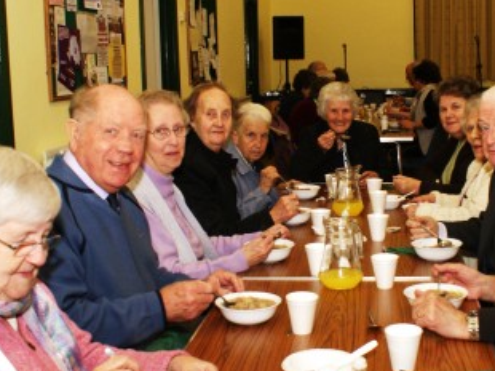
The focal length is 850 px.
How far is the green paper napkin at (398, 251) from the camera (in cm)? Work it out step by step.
Edges: (385, 251), (414, 251)
Actual size ≈ 10.6 cm
Size in pixels = 414 - 385 = 29 px
Distance from the camera = focal length × actual size / size in pixels = 850 × 10.6 / 29 = 310.7 cm
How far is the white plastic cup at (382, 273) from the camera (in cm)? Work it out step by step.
Edges: (384, 252), (384, 290)
Actual size ≈ 11.3 cm
Size in pixels = 290 - 252 = 38 px
Distance from the camera = focal length × actual size / size in pixels = 850 × 11.3 / 38 = 252.8 cm
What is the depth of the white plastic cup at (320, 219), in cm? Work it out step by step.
Edges: (320, 208), (320, 234)
Actual size ≈ 11.3 cm
Size in pixels = 234 - 208 = 26 px
Distance from the camera = focal length × actual size / size in pixels = 850 × 11.3 / 26 = 369.4 cm
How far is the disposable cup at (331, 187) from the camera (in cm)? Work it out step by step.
Edges: (330, 173), (332, 198)
Actual size ≈ 12.9 cm
Size in pixels = √((332 - 330)² + (198 - 173)²) = 25 px
Distance from the camera = focal length × actual size / size in pixels = 850 × 12.9 / 25 = 438.6 cm
